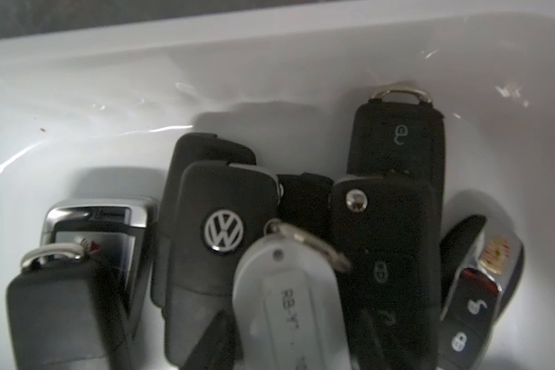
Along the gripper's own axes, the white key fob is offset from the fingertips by 0.0 inches to the right, 0.5 inches up and 0.3 inches back.
